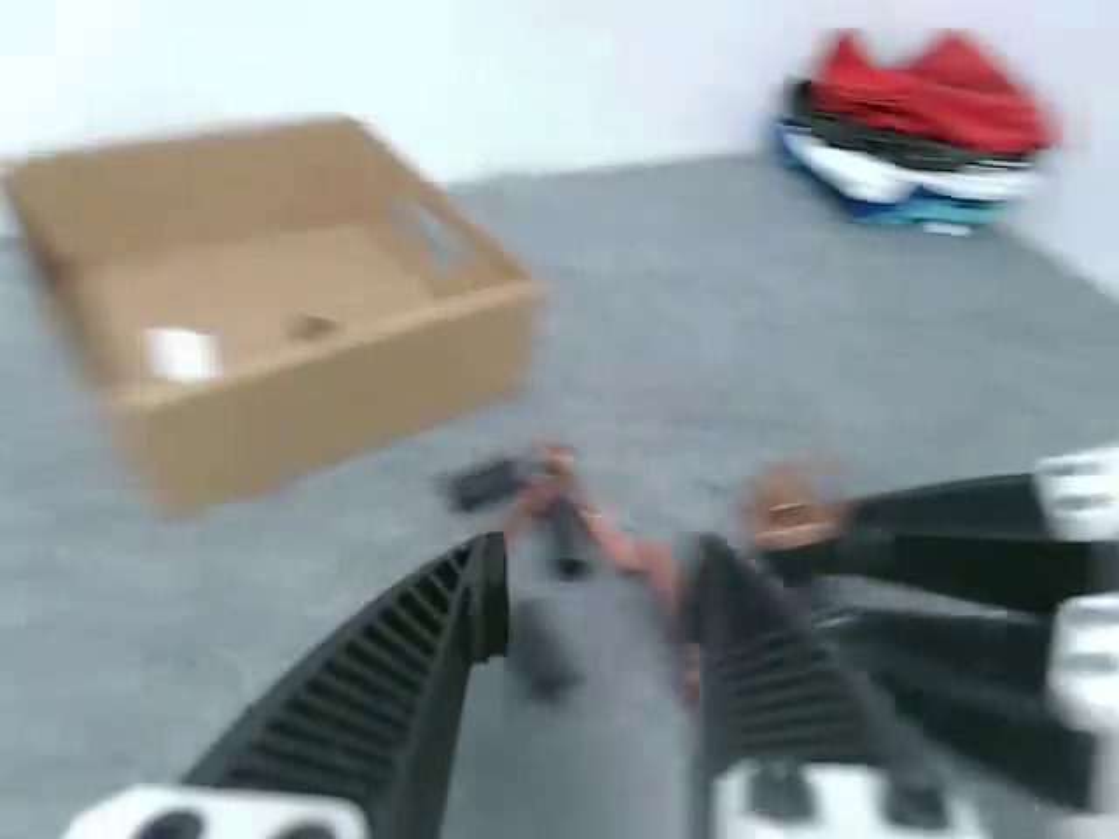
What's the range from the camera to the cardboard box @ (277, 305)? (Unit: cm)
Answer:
Depth: 43.0 cm.
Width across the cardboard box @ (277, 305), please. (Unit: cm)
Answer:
Looks like 19.5 cm.
